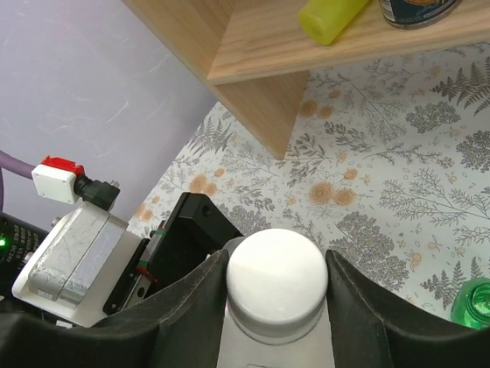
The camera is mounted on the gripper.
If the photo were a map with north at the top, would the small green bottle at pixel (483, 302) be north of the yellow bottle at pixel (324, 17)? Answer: No
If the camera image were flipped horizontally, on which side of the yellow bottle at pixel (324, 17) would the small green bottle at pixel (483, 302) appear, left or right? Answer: Left
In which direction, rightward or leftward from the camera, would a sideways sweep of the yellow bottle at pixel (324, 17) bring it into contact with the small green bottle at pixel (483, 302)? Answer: Rightward
